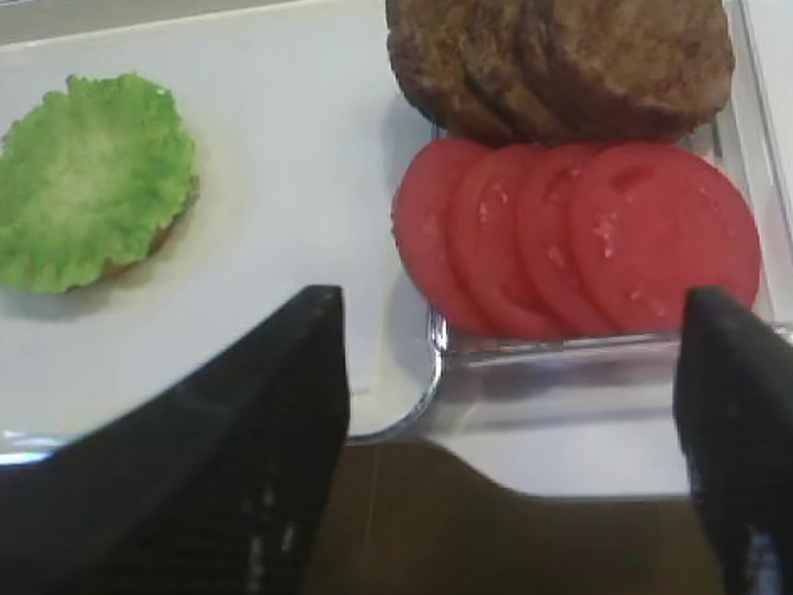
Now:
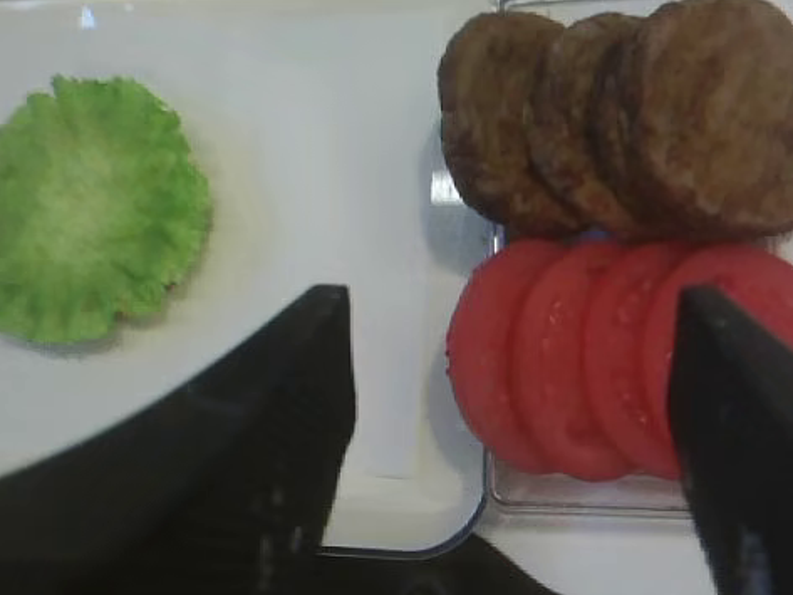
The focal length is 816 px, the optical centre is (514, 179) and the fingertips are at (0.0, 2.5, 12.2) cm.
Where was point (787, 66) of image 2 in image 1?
out of view
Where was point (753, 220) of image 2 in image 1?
[659, 104]
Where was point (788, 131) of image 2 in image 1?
[687, 42]
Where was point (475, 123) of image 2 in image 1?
[416, 32]
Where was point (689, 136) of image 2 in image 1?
[597, 35]
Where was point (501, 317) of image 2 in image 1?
[441, 191]
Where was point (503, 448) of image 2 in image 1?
[445, 304]
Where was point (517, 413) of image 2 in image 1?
[456, 271]
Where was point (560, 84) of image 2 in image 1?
[490, 10]
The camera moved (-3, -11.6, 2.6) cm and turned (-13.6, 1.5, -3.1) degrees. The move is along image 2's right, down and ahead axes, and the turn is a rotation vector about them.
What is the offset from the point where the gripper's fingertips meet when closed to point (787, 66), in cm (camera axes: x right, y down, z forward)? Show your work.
Match in image 1: out of view, so can't triangulate
Depth by eye ≈ 29.7 cm
Right of the camera = (x - centre x) * depth / focal length = (787 - 514) * 29.7 / 816 = 9.9 cm
Down from the camera = (y - centre y) * depth / focal length = (66 - 179) * 29.7 / 816 = -4.1 cm
From the fingertips = (right, down, depth) - fingertips = (9.9, -4.1, 29.7) - (0.0, 2.5, 12.2) = (9.9, -6.6, 17.5) cm
Would the fingertips close on that exact spot? no
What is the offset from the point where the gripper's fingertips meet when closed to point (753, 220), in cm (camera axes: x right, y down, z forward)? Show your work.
Match in image 1: (659, 104)
Lens distortion: small
Corrected for the turn = (659, 104) rotated by (13.6, -1.5, 3.1) degrees = (653, -91)
Shift in y = -91 - 220 = -311 px
Pixels from centre = -91 - 179 = -270 px
Depth = (focal length * move down - pixels from centre * move ahead) / shift = (816 * (-11.6) - (-270) * 2.6) / (-311) = (-9465.6 - (-702)) / (-311) = -8763.6 / (-311) = 28.2 cm
Right of the camera = (x - centre x) * depth / focal length = (753 - 514) * 28.2 / 816 = 8.3 cm
Down from the camera = (y - centre y) * depth / focal length = (220 - 179) * 28.2 / 816 = 1.4 cm
From the fingertips = (right, down, depth) - fingertips = (8.3, 1.4, 28.2) - (0.0, 2.5, 12.2) = (8.3, -1.1, 16.0) cm
Would the fingertips close on that exact spot? no
